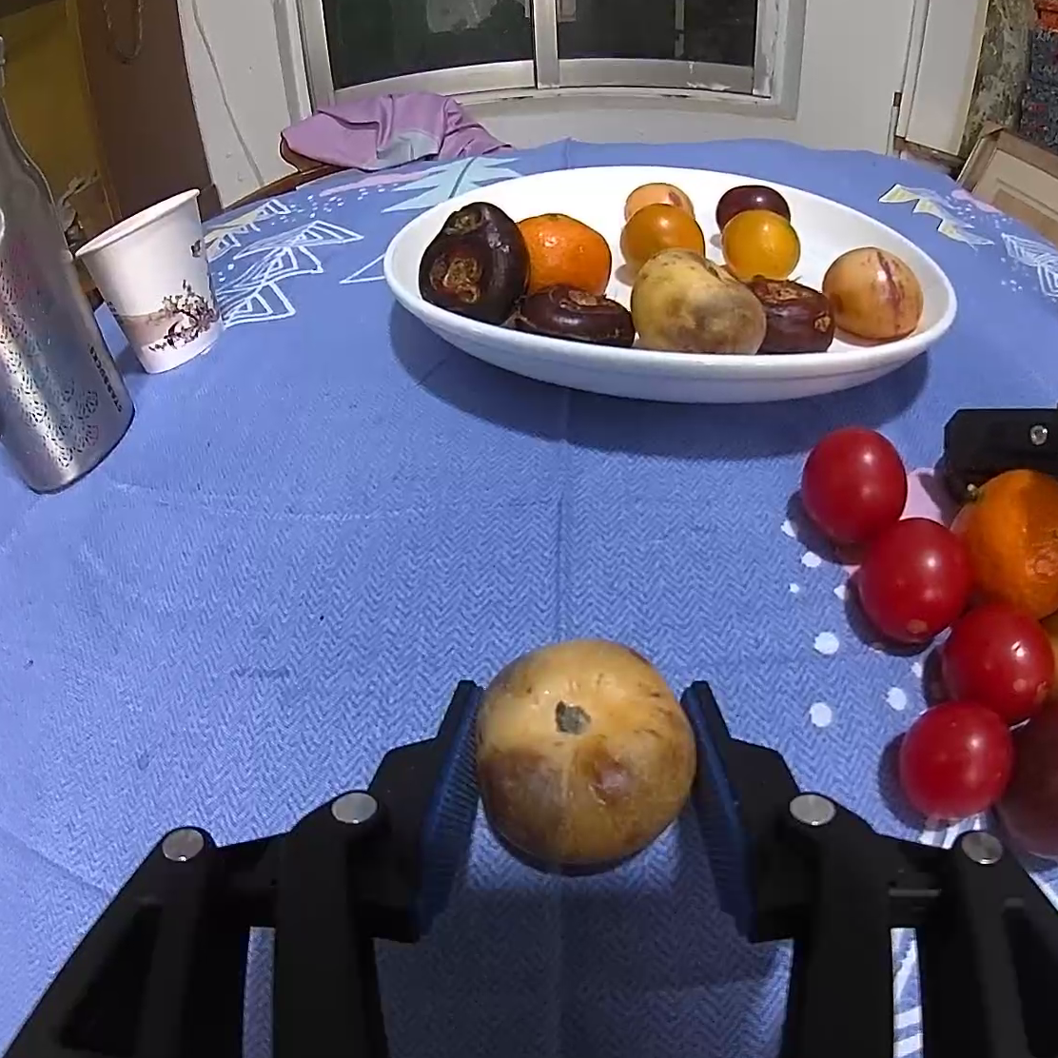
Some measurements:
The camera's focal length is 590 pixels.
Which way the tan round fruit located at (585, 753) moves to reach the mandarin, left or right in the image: right.
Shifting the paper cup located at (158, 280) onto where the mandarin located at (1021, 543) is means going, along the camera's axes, 0.31 m right, 0.13 m down and 0.09 m back.
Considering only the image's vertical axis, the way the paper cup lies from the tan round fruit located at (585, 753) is up.
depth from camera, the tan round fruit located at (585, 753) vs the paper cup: closer
